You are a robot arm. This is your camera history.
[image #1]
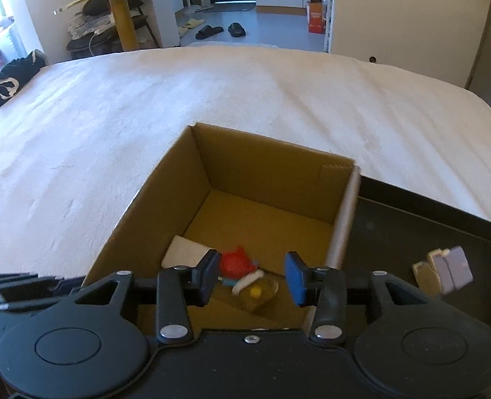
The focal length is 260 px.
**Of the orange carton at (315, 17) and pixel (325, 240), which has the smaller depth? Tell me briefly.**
Pretty sure it's pixel (325, 240).

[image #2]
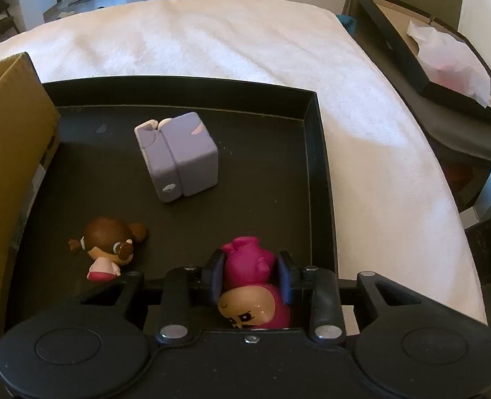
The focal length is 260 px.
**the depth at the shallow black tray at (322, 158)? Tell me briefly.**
0.179 meters from the camera.

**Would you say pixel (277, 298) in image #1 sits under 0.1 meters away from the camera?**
no

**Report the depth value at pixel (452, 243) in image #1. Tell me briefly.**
Approximately 0.235 meters.

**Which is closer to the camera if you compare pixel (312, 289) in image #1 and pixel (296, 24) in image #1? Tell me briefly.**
Pixel (312, 289) in image #1 is closer to the camera.

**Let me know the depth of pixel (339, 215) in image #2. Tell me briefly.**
Depth: 0.185 meters.

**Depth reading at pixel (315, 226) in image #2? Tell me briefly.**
That's 0.173 meters.

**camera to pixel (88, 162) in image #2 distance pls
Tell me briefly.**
0.191 meters or so.

